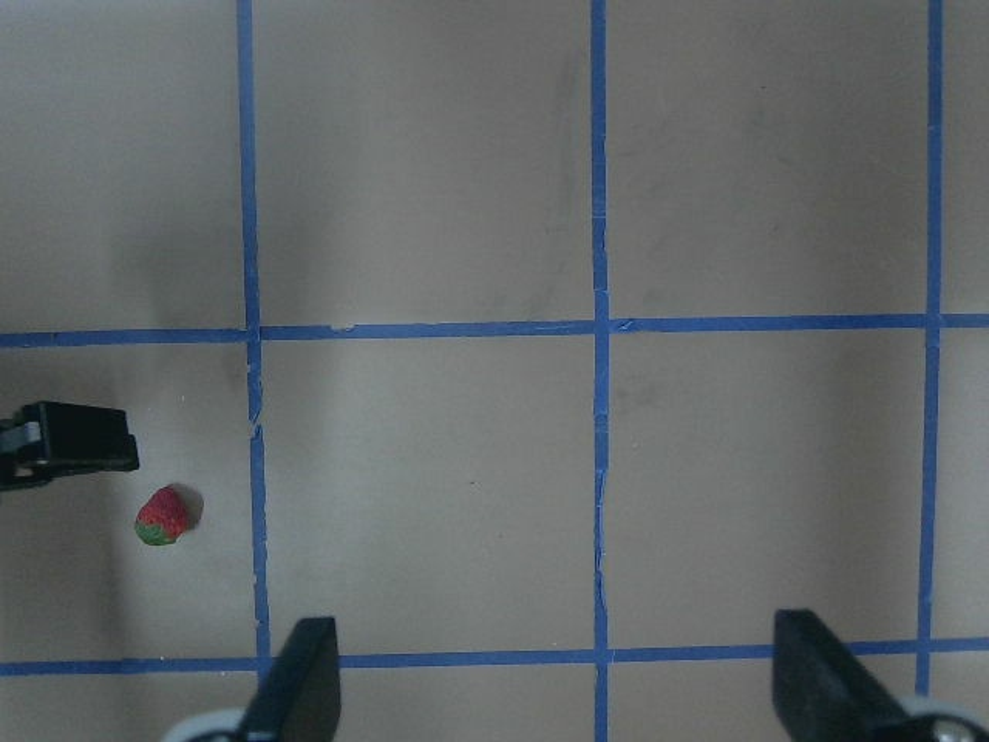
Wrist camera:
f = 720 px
Tell me how far the end effector's fingertips are from the small red green-capped strawberry. -> 0.403m.
